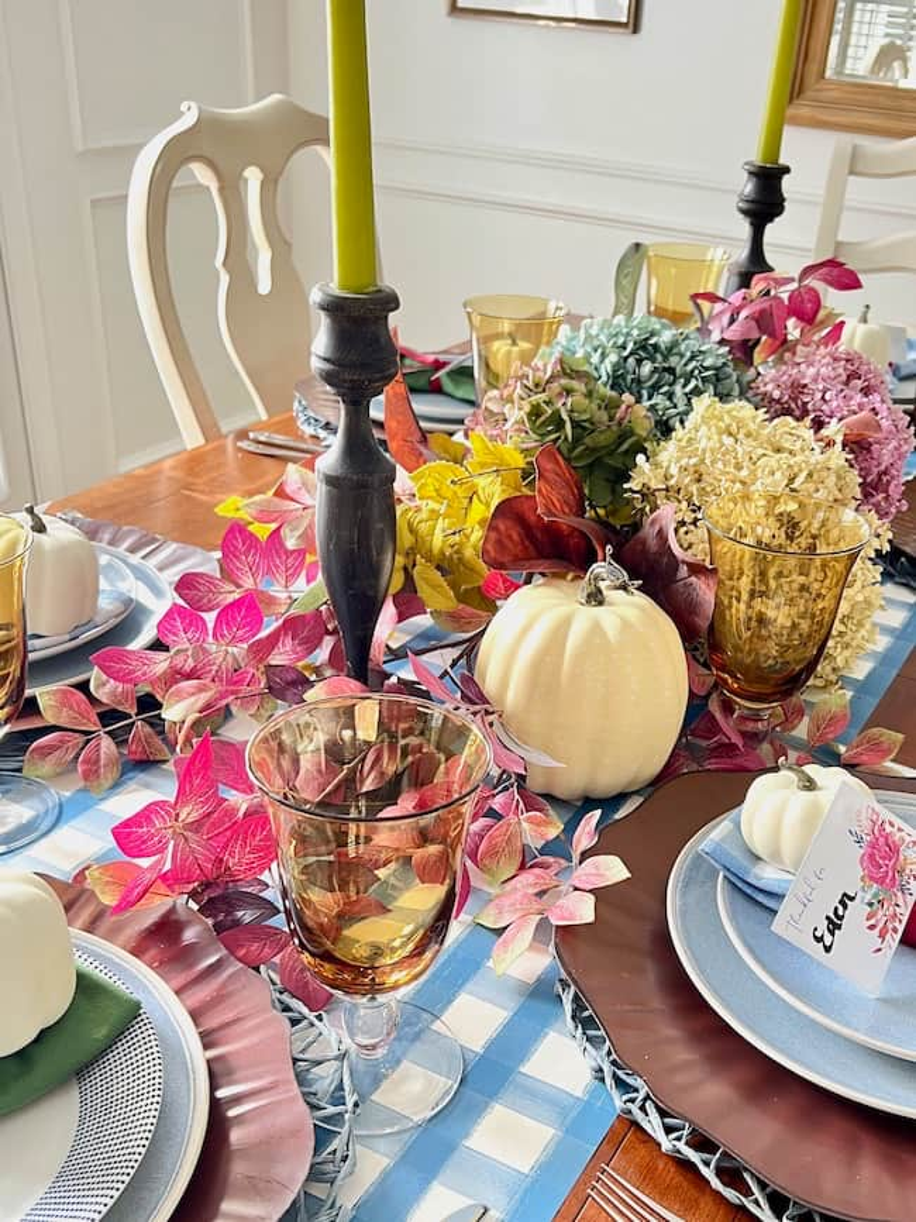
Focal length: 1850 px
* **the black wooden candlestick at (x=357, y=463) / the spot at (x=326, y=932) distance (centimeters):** 26
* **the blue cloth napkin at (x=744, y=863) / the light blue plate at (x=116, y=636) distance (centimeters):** 39
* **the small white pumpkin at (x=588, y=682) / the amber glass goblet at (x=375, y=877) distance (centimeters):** 21
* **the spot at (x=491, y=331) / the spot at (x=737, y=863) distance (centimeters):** 48
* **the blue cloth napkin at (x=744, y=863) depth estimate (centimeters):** 85
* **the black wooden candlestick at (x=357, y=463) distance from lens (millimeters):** 917
